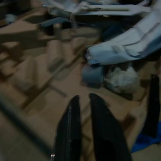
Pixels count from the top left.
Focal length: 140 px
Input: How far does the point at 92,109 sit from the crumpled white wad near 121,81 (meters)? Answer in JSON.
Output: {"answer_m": 0.123}
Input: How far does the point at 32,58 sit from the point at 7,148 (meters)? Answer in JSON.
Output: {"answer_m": 0.149}
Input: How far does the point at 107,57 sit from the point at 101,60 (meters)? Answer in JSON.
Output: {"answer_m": 0.010}
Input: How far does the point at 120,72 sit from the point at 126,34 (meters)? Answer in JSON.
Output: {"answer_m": 0.078}
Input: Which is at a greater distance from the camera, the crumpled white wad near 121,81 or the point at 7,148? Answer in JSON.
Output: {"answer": "crumpled white wad near 121,81"}
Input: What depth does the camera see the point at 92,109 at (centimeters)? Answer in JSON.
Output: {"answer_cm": 8.5}
